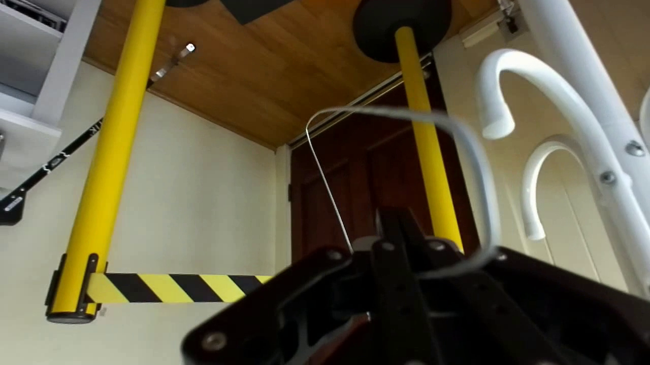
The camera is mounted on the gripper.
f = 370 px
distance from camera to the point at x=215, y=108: 1.76 meters
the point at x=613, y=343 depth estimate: 0.09 meters
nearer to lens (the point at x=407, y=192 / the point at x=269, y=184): the point at x=407, y=192
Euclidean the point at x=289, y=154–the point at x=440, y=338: 1.92 meters
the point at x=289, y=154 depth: 1.99 meters
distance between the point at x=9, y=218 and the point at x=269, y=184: 1.16 meters
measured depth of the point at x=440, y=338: 0.09 meters
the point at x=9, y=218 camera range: 0.86 meters
